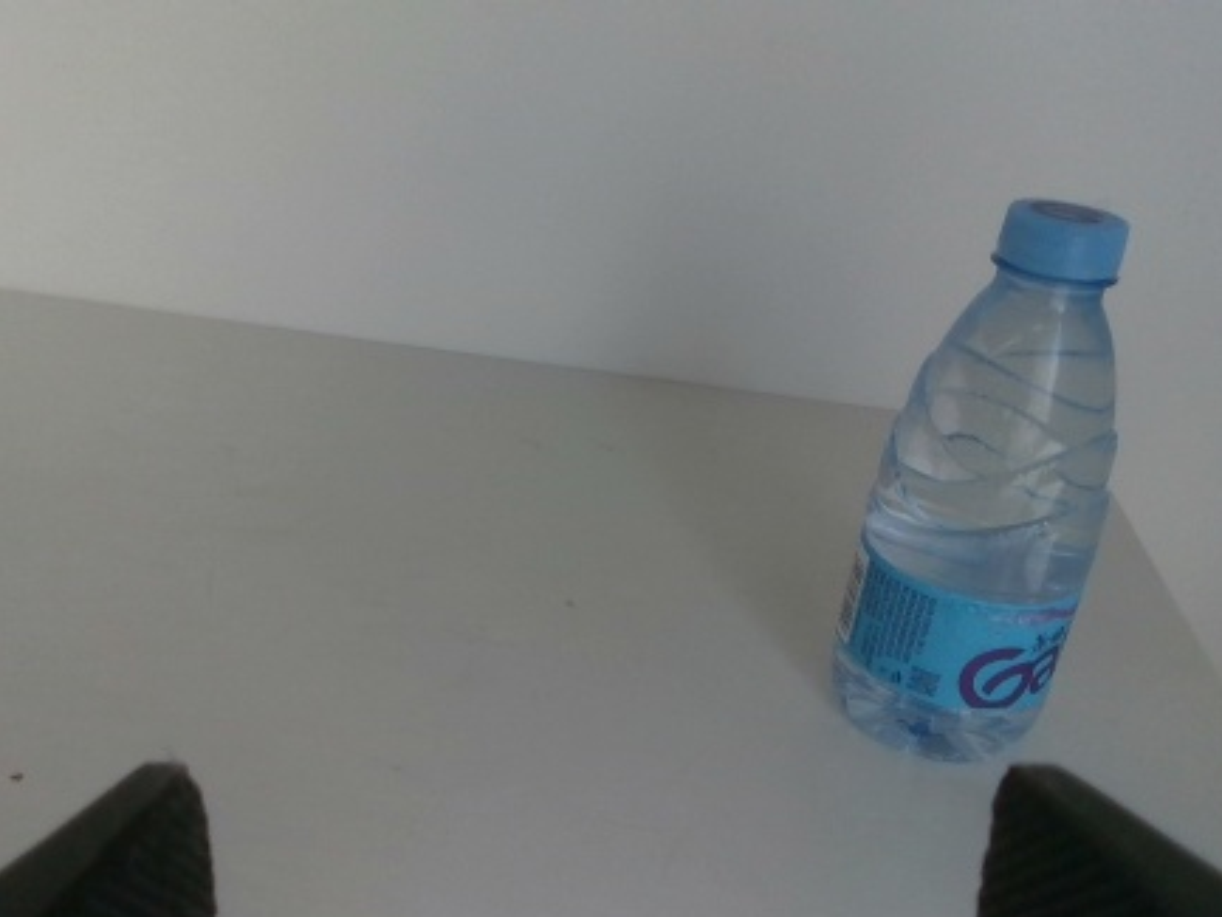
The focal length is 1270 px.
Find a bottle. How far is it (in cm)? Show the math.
Location: (983, 520)
Endpoints: (916, 751), (1076, 207)
Size in the image = √((1076 − 916)² + (751 − 207)²) = 567 px
Real size ≈ 16.1 cm
Distance = focal length × real size / size in the image = 1270 × 16.1 / 567 = 36.1 cm
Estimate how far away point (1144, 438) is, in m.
0.625
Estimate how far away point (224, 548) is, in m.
0.462
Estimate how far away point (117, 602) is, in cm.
42.6
